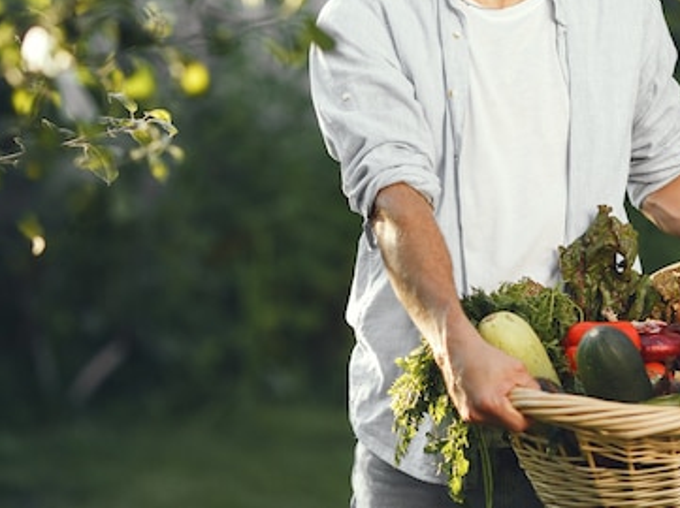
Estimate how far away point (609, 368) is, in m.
2.141
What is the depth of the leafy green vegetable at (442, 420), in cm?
235.9
